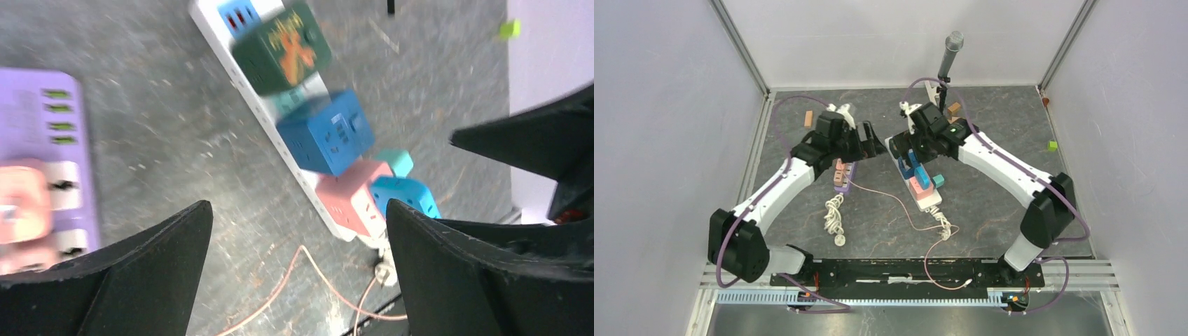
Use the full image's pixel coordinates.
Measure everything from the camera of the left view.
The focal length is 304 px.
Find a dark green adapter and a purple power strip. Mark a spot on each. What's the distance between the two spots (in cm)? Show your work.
Dark green adapter: at (280, 45), depth ≈ 22.9 cm
Purple power strip: at (42, 126), depth ≈ 20.1 cm
Offset in the image plane ≈ 17.1 cm
Depth offset = 22.9 − 20.1 = 2.8 cm
Distance = √(offset in the image plane² + depth offset²) = √(17.1² + 2.8²) = 17.3 cm
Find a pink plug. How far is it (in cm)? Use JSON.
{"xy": [21, 203], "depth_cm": 16.4}
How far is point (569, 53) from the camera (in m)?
0.567
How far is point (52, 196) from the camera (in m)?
0.207
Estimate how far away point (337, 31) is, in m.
0.368
